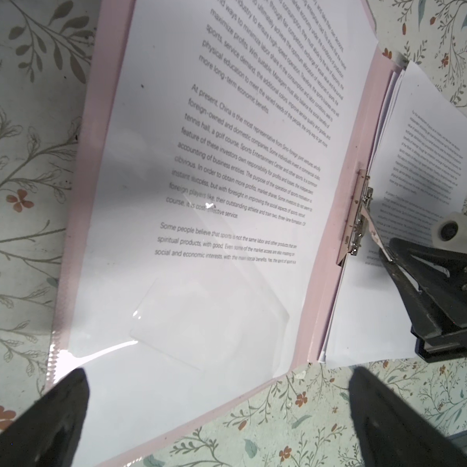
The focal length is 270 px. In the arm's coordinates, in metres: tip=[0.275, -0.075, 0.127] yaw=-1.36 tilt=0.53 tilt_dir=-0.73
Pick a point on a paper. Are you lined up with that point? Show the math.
Paper: at (428, 151)
Where the gripper would land: (148, 280)
Offset right in the picture ~ 0.341 m
Offset up in the picture ~ 0.104 m
Picture right, in the arm's axes = (cos(yaw), sin(yaw)) = (cos(-1.36), sin(-1.36)) = (0.209, -0.978)
Picture up, in the arm's axes = (-sin(yaw), cos(yaw)) = (0.978, 0.209)
Move = offset right * picture right + offset up * picture up = 0.341 * (0.209, -0.978) + 0.104 * (0.978, 0.209) = (0.173, -0.312) m
Goal = tip + move = (0.275, -0.075) + (0.173, -0.312) = (0.448, -0.387) m
Length of the move = sqrt(0.173**2 + (-0.312)**2) = 0.357 m
Lined up (within 0.02 m)? 0.357 >= 0.02, so no
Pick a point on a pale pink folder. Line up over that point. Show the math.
Pale pink folder: at (373, 96)
Where the gripper would land: (148, 280)
Offset right in the picture ~ 0.222 m
Offset up in the picture ~ 0.147 m
Picture right, in the arm's axes = (cos(yaw), sin(yaw)) = (cos(-1.36), sin(-1.36)) = (0.209, -0.978)
Picture up, in the arm's axes = (-sin(yaw), cos(yaw)) = (0.978, 0.209)
Move = offset right * picture right + offset up * picture up = 0.222 * (0.209, -0.978) + 0.147 * (0.978, 0.209) = (0.190, -0.186) m
Goal = tip + move = (0.275, -0.075) + (0.190, -0.186) = (0.465, -0.261) m
Length of the move = sqrt(0.190**2 + (-0.186)**2) = 0.266 m
Lined up to begin with (within 0.02 m)? 0.266 >= 0.02, so no
